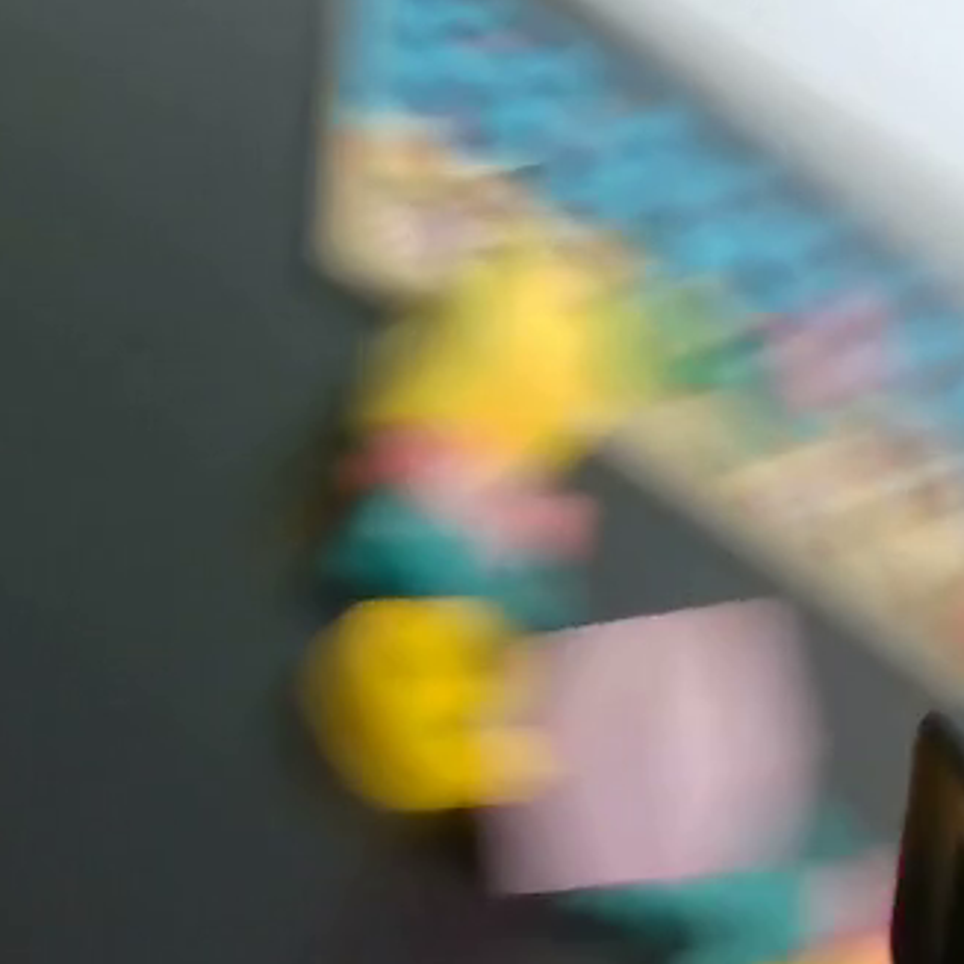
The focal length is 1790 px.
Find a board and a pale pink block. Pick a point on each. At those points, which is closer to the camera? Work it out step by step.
Board: pixel (844, 411), depth ≈ 54.6 cm
Pale pink block: pixel (679, 729), depth ≈ 33.2 cm
Compare the depths: 33.2 < 54.6
Closer to the camera: pale pink block
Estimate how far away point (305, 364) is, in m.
0.391
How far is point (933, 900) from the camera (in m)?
0.111
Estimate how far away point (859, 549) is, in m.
0.488
